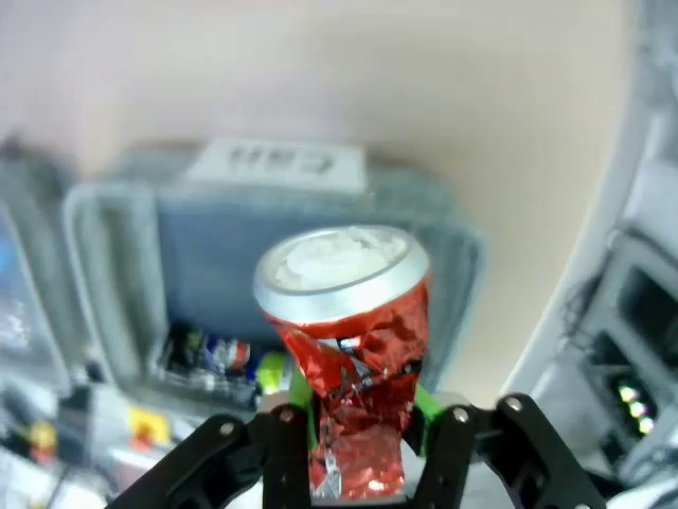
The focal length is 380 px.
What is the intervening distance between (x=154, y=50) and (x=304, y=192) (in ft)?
0.584

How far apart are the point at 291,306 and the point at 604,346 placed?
1.487 metres

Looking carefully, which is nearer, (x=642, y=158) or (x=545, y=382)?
(x=642, y=158)

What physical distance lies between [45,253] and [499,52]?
39.0cm

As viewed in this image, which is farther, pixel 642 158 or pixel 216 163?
pixel 642 158

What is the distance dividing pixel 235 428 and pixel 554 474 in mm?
89

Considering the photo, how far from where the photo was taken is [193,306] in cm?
34.1

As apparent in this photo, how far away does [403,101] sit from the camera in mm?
267

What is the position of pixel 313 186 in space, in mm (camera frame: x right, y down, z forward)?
(-16, -45, 223)

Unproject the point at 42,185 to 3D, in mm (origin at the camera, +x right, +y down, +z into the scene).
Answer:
(-244, -63, 245)

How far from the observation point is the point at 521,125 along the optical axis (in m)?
0.272

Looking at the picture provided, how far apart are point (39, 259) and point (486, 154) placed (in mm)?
366

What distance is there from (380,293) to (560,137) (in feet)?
0.885

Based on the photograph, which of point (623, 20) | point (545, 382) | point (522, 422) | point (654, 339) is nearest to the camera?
point (522, 422)

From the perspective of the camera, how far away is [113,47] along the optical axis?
0.238 m

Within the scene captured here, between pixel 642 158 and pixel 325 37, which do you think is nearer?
pixel 325 37

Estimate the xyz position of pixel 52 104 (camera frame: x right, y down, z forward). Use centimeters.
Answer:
(-25.6, -14.1, 25.4)

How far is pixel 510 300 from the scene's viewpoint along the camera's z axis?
348 millimetres

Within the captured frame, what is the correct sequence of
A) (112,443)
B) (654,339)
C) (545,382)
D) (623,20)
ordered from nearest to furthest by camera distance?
(623,20) → (112,443) → (654,339) → (545,382)

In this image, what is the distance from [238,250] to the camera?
315 mm

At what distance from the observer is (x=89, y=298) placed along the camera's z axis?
0.814 ft

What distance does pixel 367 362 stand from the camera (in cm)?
11.0

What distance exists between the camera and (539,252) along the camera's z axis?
0.324 m
